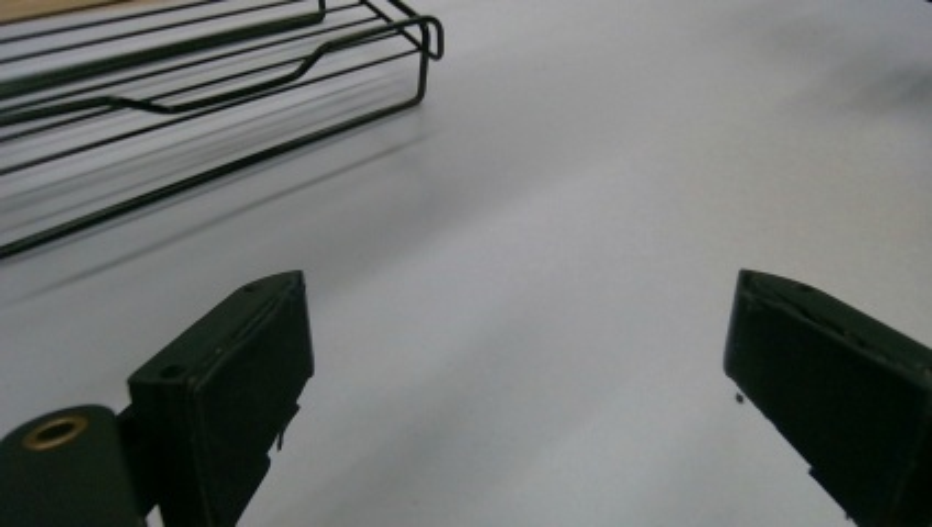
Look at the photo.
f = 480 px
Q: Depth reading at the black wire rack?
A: Roughly 0.23 metres.
